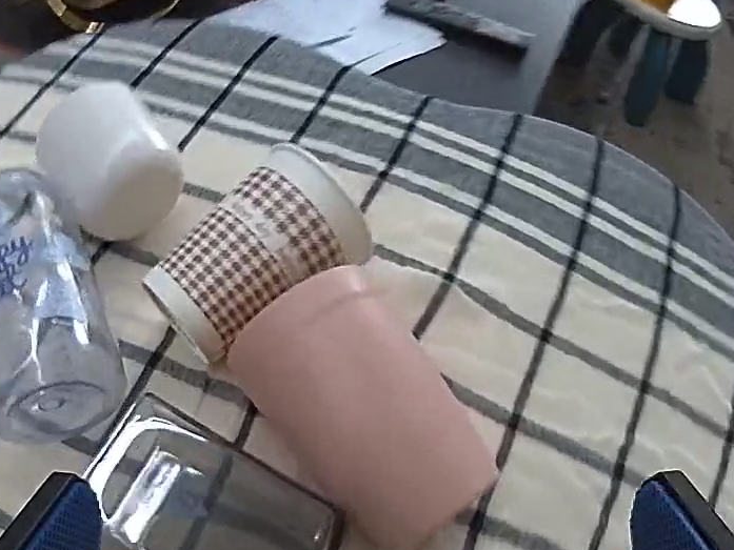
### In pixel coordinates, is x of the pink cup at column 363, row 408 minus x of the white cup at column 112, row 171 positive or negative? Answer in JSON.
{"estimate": "positive"}

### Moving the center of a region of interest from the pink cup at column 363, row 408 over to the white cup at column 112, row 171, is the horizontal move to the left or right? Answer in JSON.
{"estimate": "left"}

